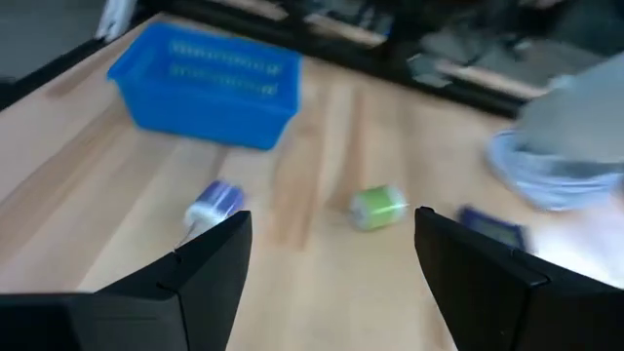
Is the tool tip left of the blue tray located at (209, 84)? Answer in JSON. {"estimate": false}
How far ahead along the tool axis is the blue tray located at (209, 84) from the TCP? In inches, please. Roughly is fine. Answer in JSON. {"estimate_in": 11}
